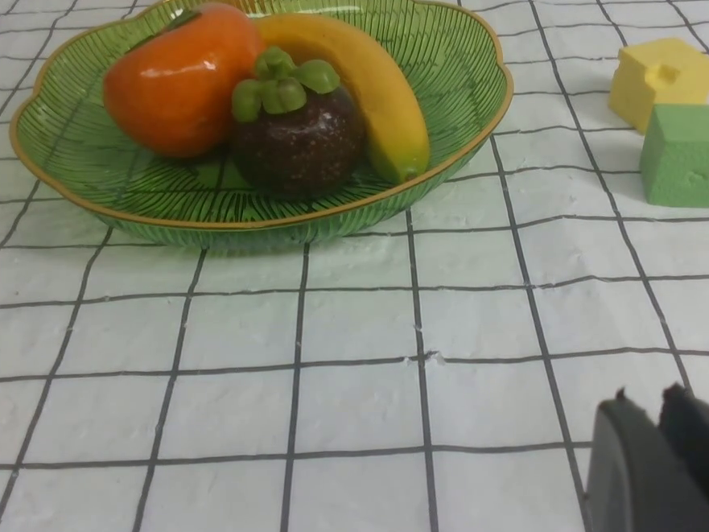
Compute the depth of the point at 220,419 in camera coordinates. 269 mm
Compute the depth of the point at 175,75 in camera coordinates. 343 mm
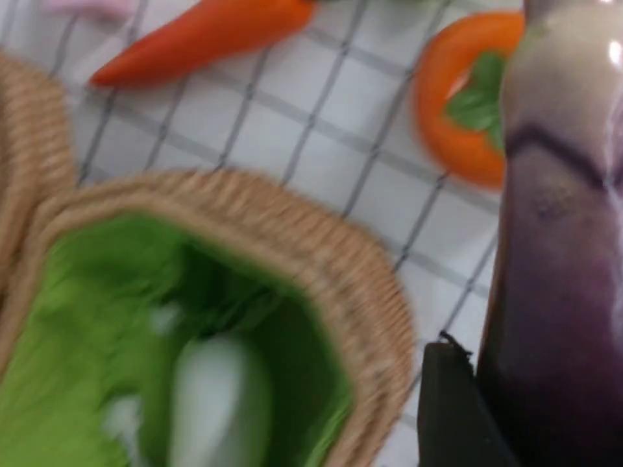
Compute the depth of the eggplant near 594,259 in camera coordinates. 83 mm
Compute the depth of the point at 372,140 in camera coordinates. 339 mm
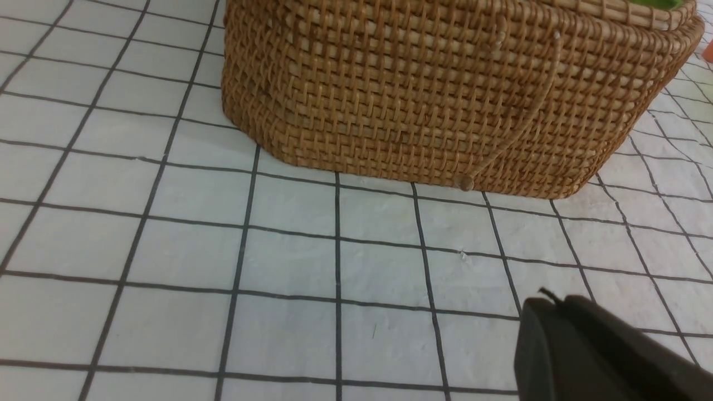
Compute the depth of the point at 159,296 in camera coordinates. 234 mm
Compute the depth of the basket wall near 423,100 in camera coordinates. 260 mm
